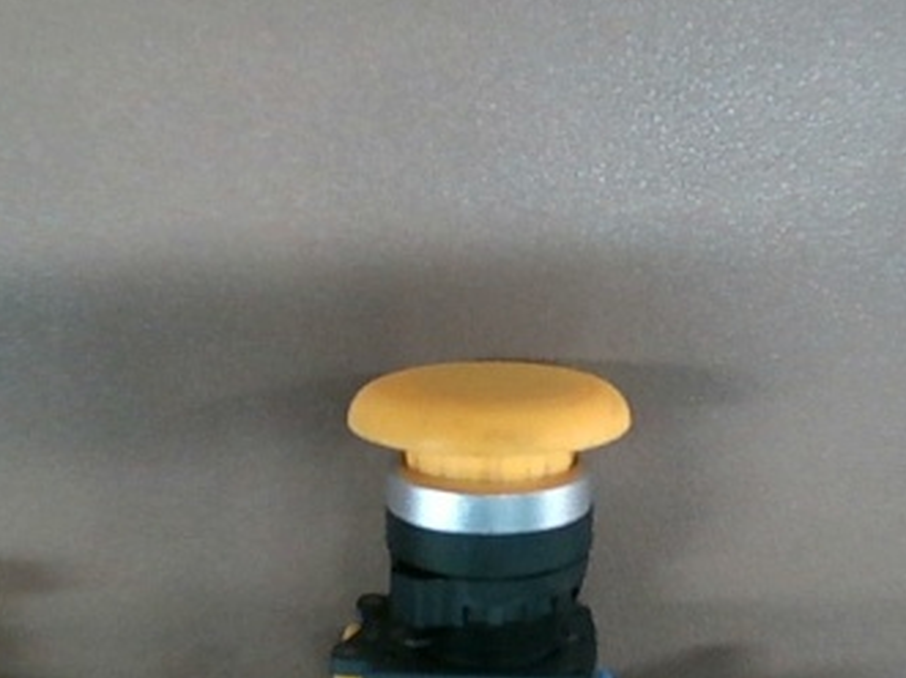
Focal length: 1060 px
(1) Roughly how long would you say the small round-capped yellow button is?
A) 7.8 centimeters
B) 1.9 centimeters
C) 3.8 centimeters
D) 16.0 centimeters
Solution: C)
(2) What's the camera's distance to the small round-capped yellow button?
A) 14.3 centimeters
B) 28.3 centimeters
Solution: A)
